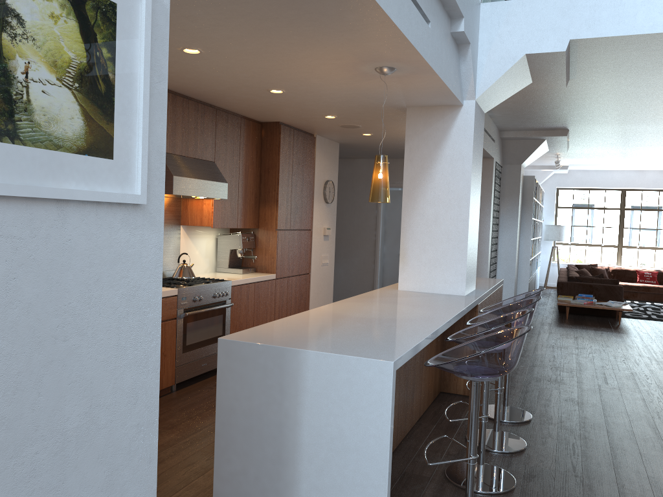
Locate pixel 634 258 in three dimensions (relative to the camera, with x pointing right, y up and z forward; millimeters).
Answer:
(7548, -250, 14318)

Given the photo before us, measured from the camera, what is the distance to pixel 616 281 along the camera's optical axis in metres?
10.0

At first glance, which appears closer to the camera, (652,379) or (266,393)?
(266,393)

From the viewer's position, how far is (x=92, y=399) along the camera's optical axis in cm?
119

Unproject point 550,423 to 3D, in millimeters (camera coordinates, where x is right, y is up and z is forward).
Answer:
(1656, -1323, 4338)

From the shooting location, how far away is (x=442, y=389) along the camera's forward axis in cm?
501

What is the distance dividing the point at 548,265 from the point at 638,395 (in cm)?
997

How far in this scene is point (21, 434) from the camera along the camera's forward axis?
3.41 ft

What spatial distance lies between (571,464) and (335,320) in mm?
1743

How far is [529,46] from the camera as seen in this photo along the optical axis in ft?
15.5

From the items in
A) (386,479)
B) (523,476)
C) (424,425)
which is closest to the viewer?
(386,479)

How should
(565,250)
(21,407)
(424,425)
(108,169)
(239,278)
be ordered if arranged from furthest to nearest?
(565,250) > (239,278) > (424,425) > (108,169) > (21,407)

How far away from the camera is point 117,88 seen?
47.1 inches

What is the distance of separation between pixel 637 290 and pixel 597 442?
32.0 ft

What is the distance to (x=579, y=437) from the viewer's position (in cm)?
406

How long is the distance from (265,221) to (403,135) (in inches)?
77.1

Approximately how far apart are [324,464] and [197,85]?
10.5 ft

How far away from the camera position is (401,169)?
9.18 meters

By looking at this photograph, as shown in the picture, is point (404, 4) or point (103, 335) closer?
point (103, 335)

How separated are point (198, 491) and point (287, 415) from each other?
2.58ft

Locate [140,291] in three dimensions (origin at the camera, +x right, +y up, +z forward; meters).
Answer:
(-0.44, -0.10, 1.31)

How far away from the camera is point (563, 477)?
3405 mm

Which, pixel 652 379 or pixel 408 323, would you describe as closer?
pixel 408 323
